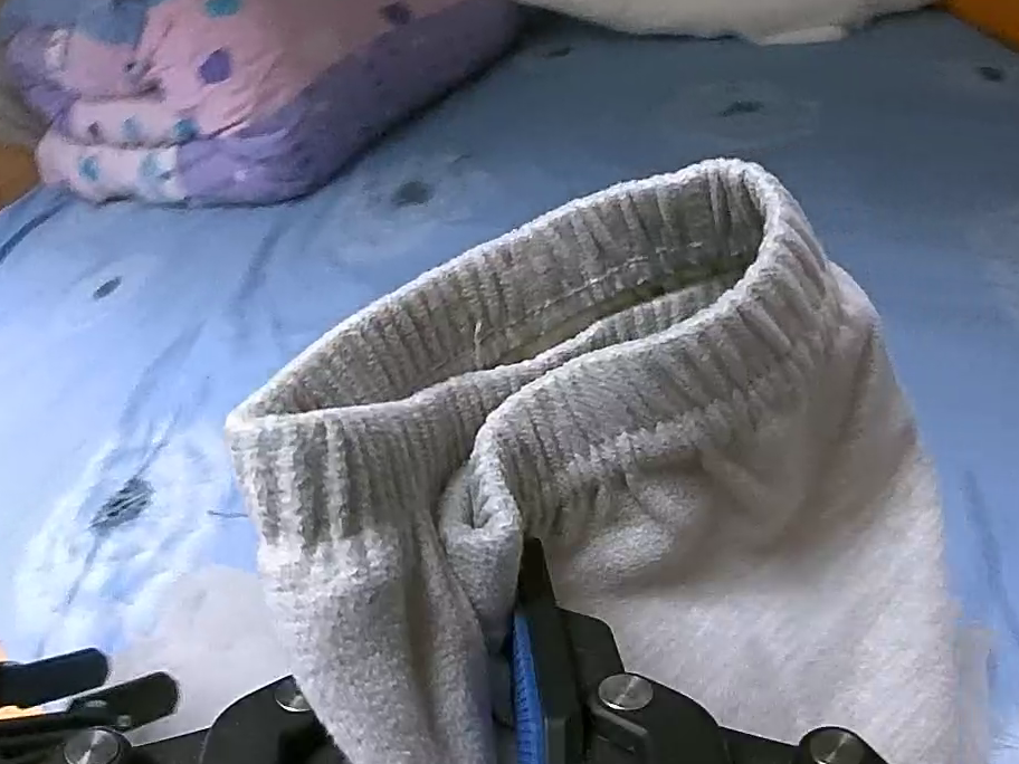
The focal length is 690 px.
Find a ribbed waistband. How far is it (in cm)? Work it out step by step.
Location: (659, 303)
Edge pixels: (486, 244), (576, 475)
Size in pixels = √((576 - 486)² + (475 - 244)²) = 248 px
Real size ≈ 4.3 cm
Distance from the camera = focal length · real size / size in pixels = 690 · 4.3 / 248 = 12.0 cm
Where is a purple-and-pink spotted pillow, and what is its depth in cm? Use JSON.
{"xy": [262, 70], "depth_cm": 63.0}
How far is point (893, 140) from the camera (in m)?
0.508
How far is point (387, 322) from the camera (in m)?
0.113
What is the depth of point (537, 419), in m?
0.108
